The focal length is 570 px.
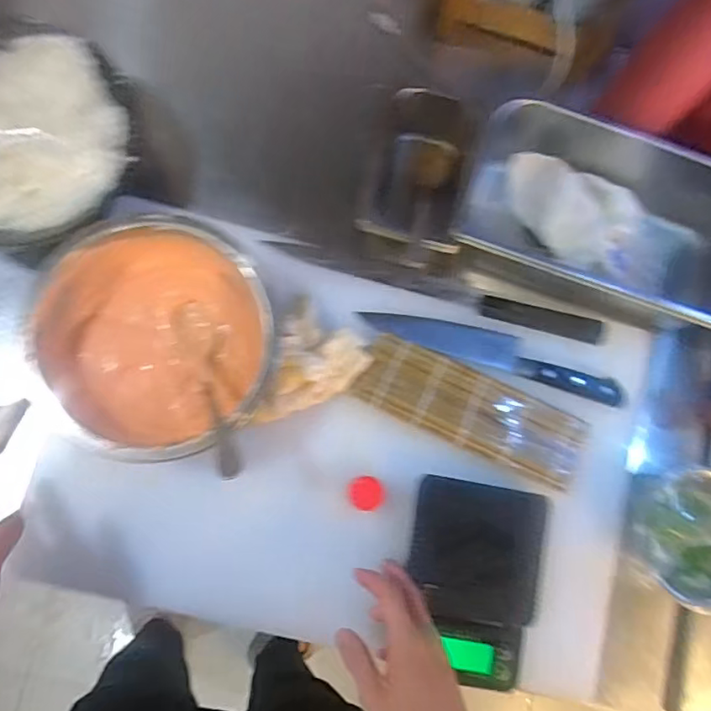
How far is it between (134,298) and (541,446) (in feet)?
1.462

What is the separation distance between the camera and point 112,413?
54.9cm

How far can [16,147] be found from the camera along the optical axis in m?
0.581

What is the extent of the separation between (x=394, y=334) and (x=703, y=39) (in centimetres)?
44.2

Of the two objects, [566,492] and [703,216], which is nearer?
[566,492]

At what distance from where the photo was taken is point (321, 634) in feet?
1.955

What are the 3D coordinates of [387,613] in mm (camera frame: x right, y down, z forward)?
(27, 229, 485)

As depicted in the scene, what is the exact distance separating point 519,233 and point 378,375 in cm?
24.8

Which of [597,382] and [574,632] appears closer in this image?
[574,632]

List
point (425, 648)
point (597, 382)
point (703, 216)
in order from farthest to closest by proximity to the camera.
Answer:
point (703, 216) → point (597, 382) → point (425, 648)

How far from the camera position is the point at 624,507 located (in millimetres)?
618

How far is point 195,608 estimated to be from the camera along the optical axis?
593mm

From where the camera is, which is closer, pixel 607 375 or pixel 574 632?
pixel 574 632

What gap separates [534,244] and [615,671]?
488 mm

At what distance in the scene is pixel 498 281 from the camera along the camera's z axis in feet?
2.295

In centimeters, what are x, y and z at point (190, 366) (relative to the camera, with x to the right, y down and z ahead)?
(-16.3, 1.2, 55.9)

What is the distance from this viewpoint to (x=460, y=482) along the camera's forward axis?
0.593 metres

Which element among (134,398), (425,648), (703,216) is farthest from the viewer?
(703,216)

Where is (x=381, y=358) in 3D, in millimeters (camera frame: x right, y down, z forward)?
(27, 5, 618)

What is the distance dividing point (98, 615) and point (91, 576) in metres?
1.071

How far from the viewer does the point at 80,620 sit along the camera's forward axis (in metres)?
1.432

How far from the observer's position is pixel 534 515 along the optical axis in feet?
1.897

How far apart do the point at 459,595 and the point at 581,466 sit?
191mm
